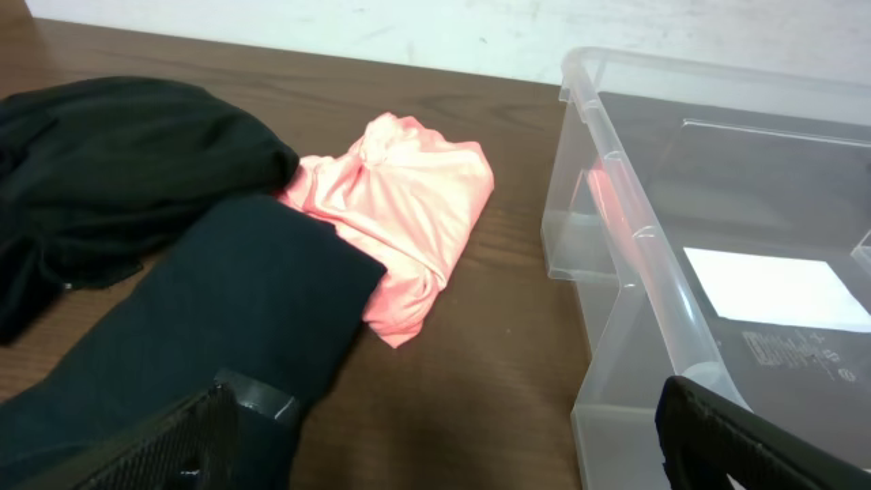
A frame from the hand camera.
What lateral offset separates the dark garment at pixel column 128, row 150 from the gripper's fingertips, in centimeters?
19.9 centimeters left to line up with the dark garment at pixel column 128, row 150.
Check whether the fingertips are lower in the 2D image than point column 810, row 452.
No.
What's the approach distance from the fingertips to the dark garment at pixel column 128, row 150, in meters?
Looks like 0.209 meters.
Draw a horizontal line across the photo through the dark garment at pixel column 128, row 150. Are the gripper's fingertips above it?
No.
